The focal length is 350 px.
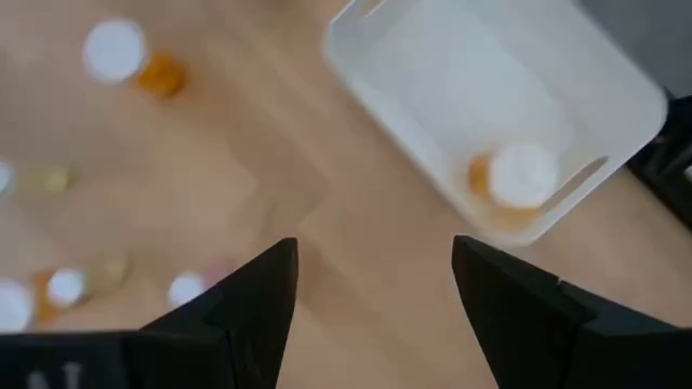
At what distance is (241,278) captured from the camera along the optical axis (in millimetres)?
76

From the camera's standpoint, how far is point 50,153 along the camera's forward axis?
33.1 cm

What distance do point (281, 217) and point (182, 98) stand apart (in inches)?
5.64

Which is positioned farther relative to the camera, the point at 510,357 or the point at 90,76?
the point at 90,76

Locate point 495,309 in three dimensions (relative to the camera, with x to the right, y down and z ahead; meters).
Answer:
(0.035, 0.027, 0.080)

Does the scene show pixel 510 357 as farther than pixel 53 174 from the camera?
No

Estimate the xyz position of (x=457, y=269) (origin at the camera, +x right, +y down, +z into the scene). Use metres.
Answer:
(0.033, 0.022, 0.100)

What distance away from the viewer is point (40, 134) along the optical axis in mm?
331

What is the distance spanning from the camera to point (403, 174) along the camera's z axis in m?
0.307

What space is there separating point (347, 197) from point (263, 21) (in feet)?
0.577

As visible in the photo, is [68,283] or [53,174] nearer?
[68,283]

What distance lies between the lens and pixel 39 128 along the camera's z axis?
1.086 feet

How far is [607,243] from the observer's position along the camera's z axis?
0.296m

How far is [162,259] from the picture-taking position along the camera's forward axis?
324 millimetres

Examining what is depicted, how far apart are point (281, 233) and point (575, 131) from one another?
0.269 m

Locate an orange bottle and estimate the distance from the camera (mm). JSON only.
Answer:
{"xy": [518, 178], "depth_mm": 228}

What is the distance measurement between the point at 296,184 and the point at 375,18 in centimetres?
15.8

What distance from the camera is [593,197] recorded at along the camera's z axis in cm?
29.6
